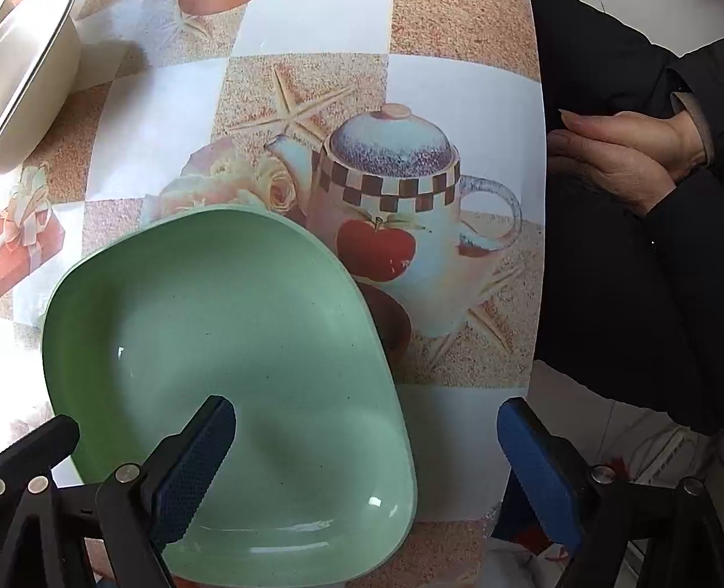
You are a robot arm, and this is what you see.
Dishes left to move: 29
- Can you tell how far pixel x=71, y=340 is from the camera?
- 4.7 inches.
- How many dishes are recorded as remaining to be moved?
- 29 dishes
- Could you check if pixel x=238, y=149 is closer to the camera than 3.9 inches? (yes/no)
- No.
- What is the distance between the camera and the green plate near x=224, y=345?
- 5.1 inches.
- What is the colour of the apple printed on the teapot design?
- Red
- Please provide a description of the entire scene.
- A green dish with rounded corners rests on a table covered with a checkered, printed tablecloth showing a teapot, starfish and flowers. Part of a pale bowl is visible at the upper left, and a person in dark clothing sits at the right with hands resting on the lap. Dark gripper fingers with blue pads extend into the view from the bottom.
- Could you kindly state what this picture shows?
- The picture shows a gripper above an empty green dish on a patterned tablecloth, with a seated person partly visible beside the table.
